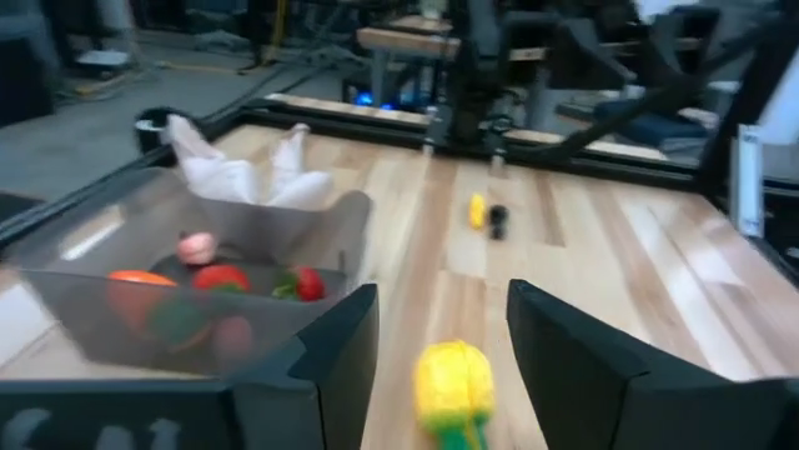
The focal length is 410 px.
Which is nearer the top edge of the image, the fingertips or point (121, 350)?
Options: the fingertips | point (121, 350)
the fingertips
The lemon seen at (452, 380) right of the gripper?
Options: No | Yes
Yes
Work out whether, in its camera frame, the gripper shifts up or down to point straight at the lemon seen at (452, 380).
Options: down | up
down
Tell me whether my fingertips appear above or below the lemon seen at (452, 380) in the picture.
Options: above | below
above
